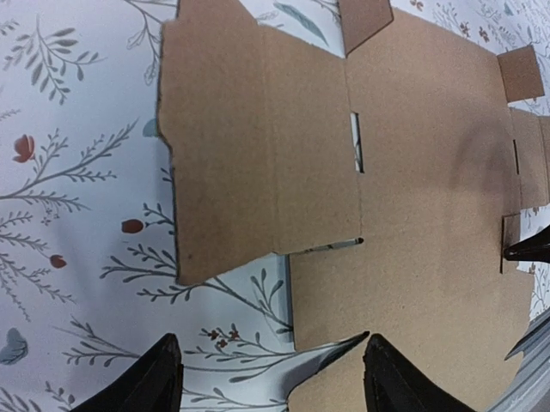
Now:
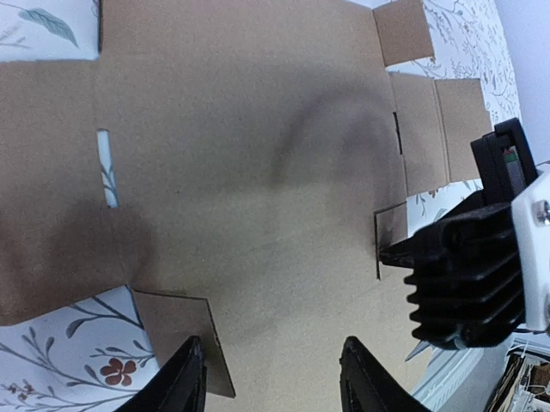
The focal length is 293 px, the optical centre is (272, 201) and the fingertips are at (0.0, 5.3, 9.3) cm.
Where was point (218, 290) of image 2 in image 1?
[416, 255]
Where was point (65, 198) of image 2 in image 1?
[334, 155]
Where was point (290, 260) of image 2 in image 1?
[454, 241]
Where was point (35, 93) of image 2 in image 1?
[314, 69]
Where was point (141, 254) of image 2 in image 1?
[374, 213]
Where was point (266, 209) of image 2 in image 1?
[446, 198]
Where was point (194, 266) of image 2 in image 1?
[405, 231]
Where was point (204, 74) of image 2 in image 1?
[412, 89]
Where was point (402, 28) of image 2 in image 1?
[519, 73]
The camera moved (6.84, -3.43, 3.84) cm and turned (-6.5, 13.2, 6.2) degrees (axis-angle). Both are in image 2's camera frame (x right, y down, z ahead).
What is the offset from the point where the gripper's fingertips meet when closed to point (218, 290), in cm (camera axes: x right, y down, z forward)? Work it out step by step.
Same point in image 1: (416, 255)
Lens distortion: too large to triangulate
Estimated depth ≈ 12.4 cm
Right of the camera ≈ -2.4 cm
Down from the camera ≈ 4.0 cm
Offset = (right, down, depth) − fingertips = (-2.4, 4.0, 12.4) − (0.0, 5.3, 9.3) = (-2.4, -1.3, 3.1) cm
If I closed now, would that point be between the fingertips? no
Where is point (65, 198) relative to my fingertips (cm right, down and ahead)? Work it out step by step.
Same point in image 1: (334, 155)
Lens distortion: too large to triangulate
Estimated depth ≈ 9.1 cm
Right of the camera ≈ -7.7 cm
Down from the camera ≈ -0.1 cm
Offset = (right, down, depth) − fingertips = (-7.7, -0.1, 9.1) − (0.0, 5.3, 9.3) = (-7.7, -5.4, -0.2) cm
If I closed now, would that point be between the fingertips? no
